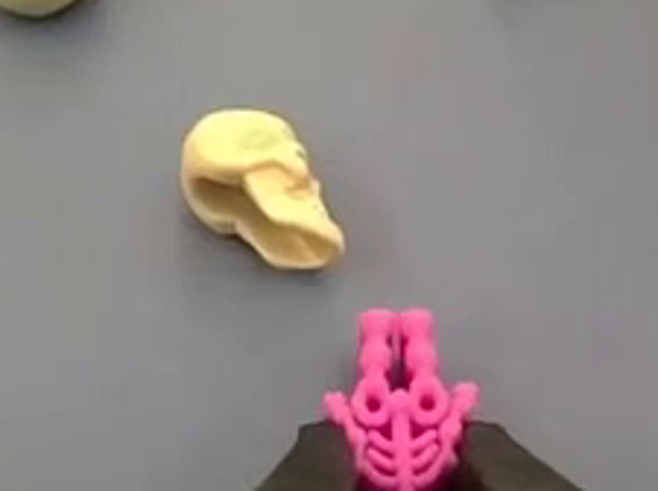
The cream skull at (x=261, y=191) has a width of 1.6 cm.
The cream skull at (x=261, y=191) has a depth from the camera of 11.7 cm.
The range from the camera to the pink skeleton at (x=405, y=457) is 10.3 cm.
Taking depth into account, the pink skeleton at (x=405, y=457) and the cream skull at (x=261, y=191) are 3.7 cm apart.
